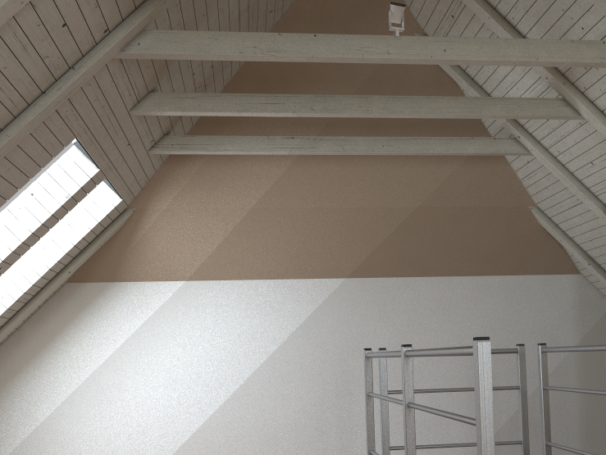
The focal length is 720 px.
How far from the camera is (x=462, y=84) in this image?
400 cm

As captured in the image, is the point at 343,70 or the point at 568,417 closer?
the point at 343,70

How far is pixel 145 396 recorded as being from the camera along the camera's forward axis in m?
4.38

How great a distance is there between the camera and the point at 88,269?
4442 millimetres

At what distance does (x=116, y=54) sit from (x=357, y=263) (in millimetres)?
2317

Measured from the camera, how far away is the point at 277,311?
4.54 m

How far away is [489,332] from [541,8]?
2192mm

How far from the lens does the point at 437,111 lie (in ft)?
11.0

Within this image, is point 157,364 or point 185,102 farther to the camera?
point 157,364

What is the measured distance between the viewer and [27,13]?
6.99 feet

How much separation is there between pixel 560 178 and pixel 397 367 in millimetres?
1530

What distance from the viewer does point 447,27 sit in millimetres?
3780

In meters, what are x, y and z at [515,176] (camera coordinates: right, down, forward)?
(1.29, -0.30, 4.40)

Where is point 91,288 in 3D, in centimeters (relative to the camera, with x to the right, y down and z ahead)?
(-130, 38, 448)

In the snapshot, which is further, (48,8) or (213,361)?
(213,361)

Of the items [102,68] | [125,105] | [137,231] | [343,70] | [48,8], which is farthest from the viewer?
[137,231]

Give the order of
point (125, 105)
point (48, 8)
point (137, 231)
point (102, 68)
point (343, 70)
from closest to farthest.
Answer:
1. point (48, 8)
2. point (102, 68)
3. point (125, 105)
4. point (343, 70)
5. point (137, 231)

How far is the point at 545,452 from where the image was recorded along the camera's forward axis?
3.09m

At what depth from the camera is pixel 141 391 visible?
438cm

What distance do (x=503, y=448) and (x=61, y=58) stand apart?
351 cm

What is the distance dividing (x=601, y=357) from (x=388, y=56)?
295 centimetres

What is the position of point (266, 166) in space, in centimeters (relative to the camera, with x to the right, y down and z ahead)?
(-21, -34, 424)

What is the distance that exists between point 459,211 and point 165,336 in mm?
1981
